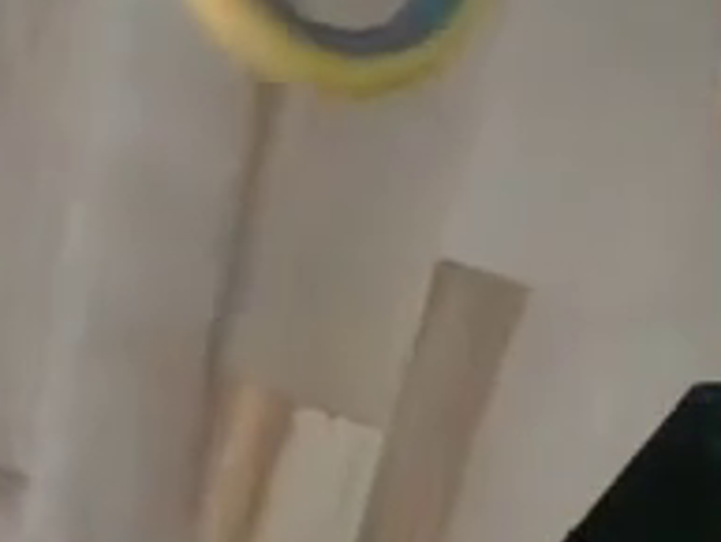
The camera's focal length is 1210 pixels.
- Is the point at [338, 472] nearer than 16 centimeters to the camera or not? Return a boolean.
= false
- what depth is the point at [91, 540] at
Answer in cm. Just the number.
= 36.2
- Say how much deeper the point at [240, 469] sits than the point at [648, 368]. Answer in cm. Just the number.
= 4.6
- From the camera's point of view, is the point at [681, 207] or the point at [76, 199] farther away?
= point at [76, 199]
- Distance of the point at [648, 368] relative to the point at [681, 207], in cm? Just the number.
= 4.4
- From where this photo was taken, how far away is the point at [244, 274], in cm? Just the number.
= 31.2
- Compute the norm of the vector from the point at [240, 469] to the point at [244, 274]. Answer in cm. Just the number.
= 5.8
